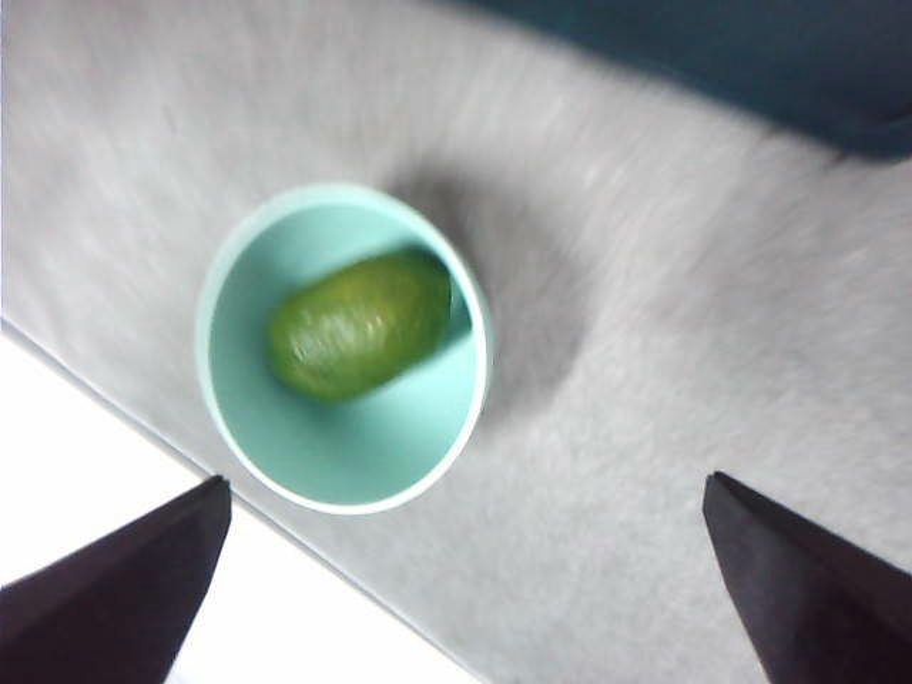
Input: Current distance from fingertips to the bowl located at column 342, row 472?
Output: 5.6 inches
